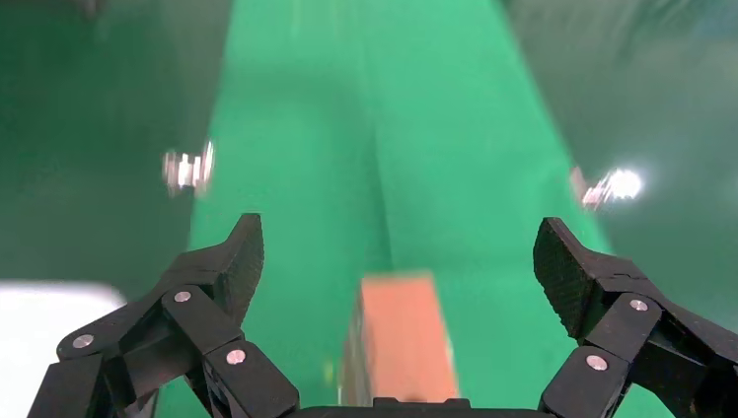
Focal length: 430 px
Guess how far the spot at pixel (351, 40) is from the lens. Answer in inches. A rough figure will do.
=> The spot at pixel (351, 40) sits about 33 inches away.
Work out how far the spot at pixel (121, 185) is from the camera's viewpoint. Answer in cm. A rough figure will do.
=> 63 centimetres.
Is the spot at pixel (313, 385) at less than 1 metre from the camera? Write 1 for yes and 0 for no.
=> 1
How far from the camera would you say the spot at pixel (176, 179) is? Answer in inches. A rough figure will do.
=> I'd estimate 25 inches.
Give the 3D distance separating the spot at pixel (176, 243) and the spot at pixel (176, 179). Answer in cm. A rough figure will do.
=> About 11 centimetres, straight-line.
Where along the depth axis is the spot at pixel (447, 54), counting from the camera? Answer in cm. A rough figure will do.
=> Its depth is about 83 centimetres.
